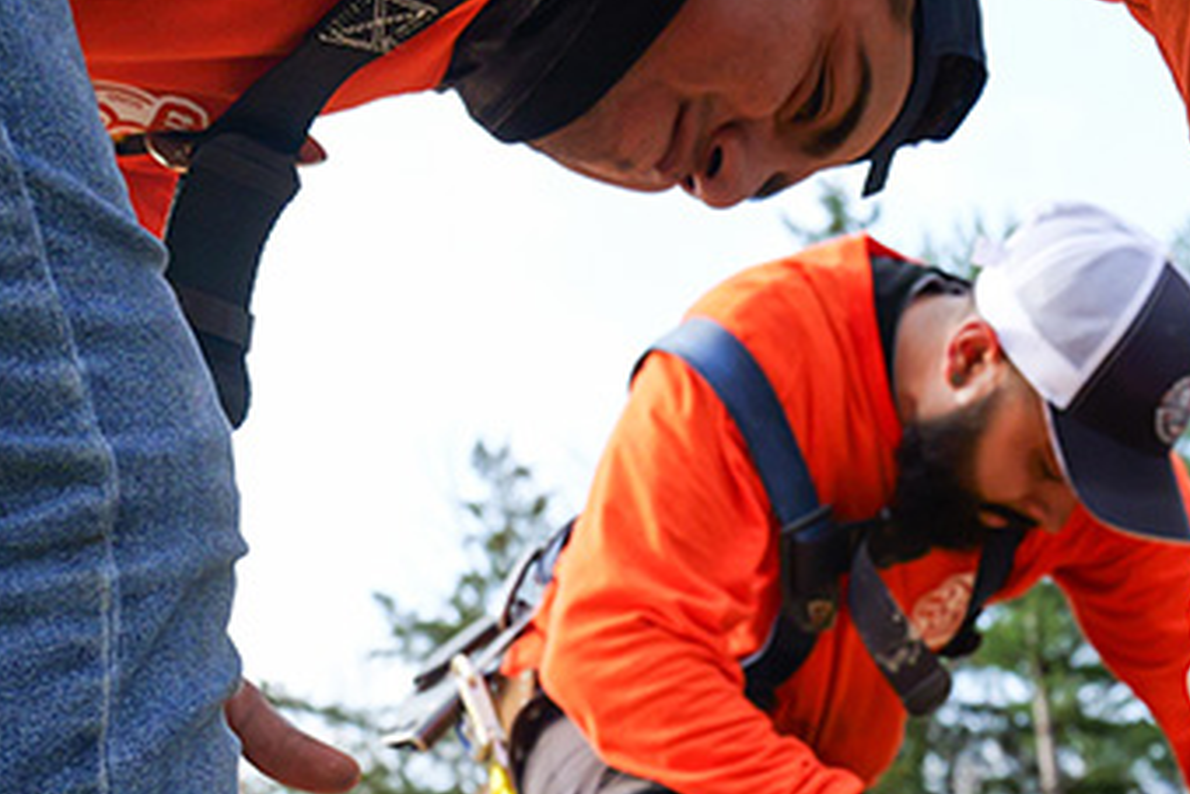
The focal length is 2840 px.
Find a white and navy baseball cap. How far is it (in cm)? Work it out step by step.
Pixel: (1104, 358)
Edge pixels: (1051, 204), (1163, 540)
Size in the image = sqrt((1163 - 1051)**2 + (540 - 204)**2) = 354 px
Physical size ~ 26.5 cm
Distance = focal length * physical size / size in the image = 2840 * 26.5 / 354 = 212.6 cm
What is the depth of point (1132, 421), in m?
2.129
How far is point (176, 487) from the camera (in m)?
0.915
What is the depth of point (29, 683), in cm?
87.5
